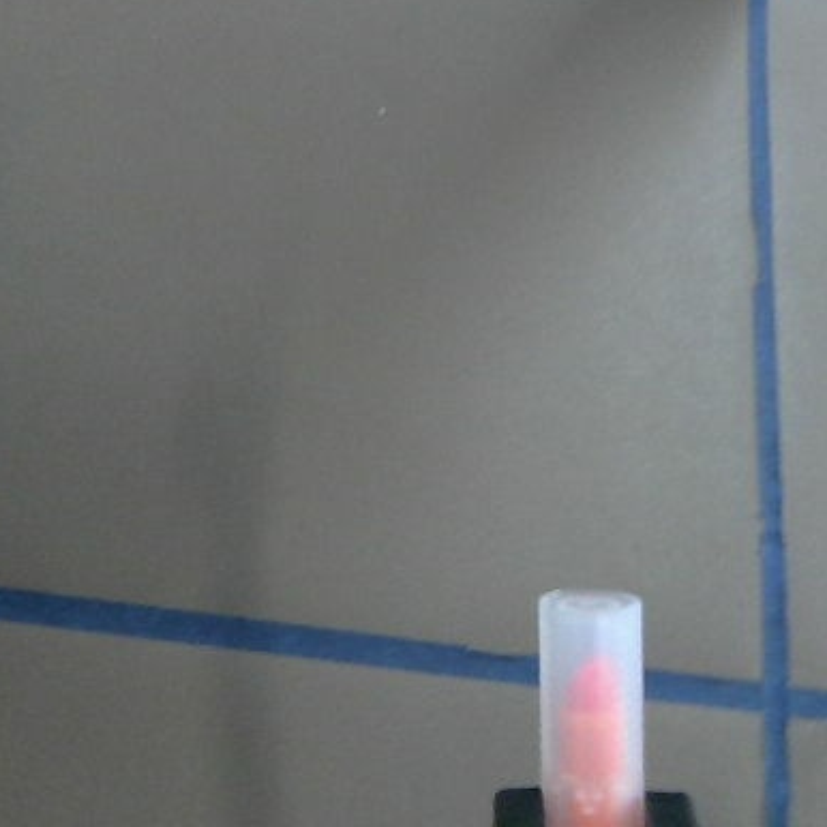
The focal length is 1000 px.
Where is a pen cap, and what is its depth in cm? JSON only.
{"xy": [590, 628], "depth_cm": 14.8}
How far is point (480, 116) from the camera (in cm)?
38.7
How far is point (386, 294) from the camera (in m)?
0.351
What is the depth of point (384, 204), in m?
0.365
